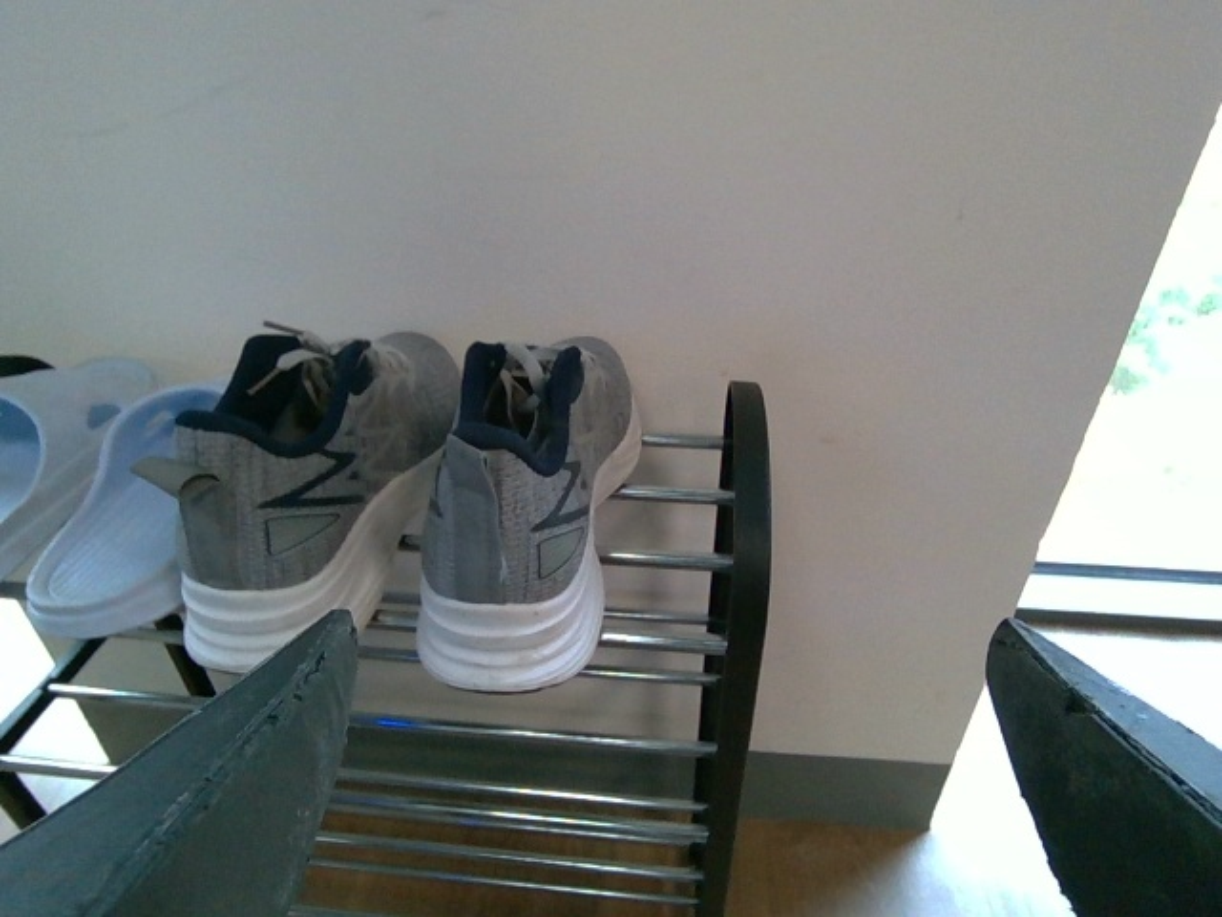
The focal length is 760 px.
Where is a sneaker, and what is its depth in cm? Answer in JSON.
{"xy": [472, 640], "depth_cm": 32.7}
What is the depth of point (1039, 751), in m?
0.087
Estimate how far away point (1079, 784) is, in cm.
8.1
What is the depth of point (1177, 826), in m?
0.069
